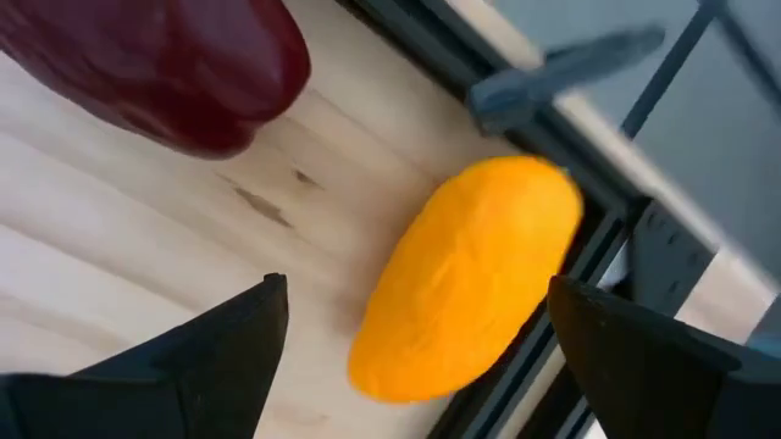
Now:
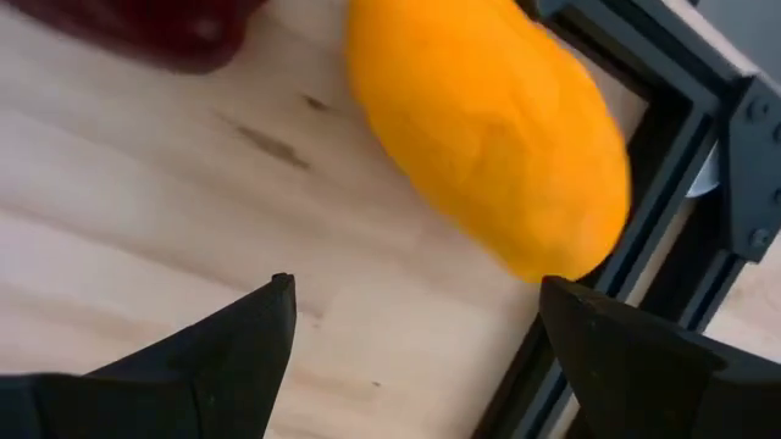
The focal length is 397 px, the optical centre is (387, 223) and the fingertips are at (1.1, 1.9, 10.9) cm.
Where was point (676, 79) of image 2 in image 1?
[595, 191]
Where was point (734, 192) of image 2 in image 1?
[638, 281]
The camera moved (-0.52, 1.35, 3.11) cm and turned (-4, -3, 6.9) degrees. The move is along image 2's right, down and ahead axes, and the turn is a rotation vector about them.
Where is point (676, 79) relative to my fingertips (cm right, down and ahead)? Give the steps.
Match in image 1: (595, 191)
Lens distortion: small
Corrected for the turn = (595, 191) rotated by (4, 3, -6.9) degrees = (617, 134)
Parallax in x = 617 - 676 = -59 px
Pixels from centre = 617 - 387 = 230 px
Depth = (focal length · move right - pixels from centre · move ahead) / parallax = (397 · (-0.52) - 230 · 3.11) / (-59) = (-206.44 - 715.3) / (-59) = -921.74 / (-59) = 15.6 cm
Right of the camera = (x - centre x) · depth / focal length = (676 - 387) · 15.6 / 397 = 11.4 cm
Down from the camera = (y - centre y) · depth / focal length = (79 - 223) · 15.6 / 397 = -5.7 cm
From the fingertips = (right, down, depth) - fingertips = (11.4, -5.7, 15.6) - (1.1, 1.9, 10.9) = (10.3, -7.6, 4.7) cm
Would the fingertips close on that exact spot? no
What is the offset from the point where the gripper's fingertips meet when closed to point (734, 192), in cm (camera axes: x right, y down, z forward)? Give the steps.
Match in image 1: (638, 281)
Lens distortion: small
Corrected for the turn = (638, 281) rotated by (4, 3, -6.9) degrees = (670, 222)
Parallax in x = 670 - 734 = -64 px
Pixels from centre = 670 - 387 = 283 px
Depth = (focal length · move right - pixels from centre · move ahead) / parallax = (397 · (-0.52) - 283 · 3.11) / (-64) = (-206.44 - 880.13) / (-64) = -1086.57 / (-64) = 17.0 cm
Right of the camera ≈ 15.0 cm
Down from the camera ≈ -1.4 cm
From the fingertips = (right, down, depth) - fingertips = (15.0, -1.4, 17.0) - (1.1, 1.9, 10.9) = (13.9, -3.3, 6.1) cm
Would the fingertips close on that exact spot? no
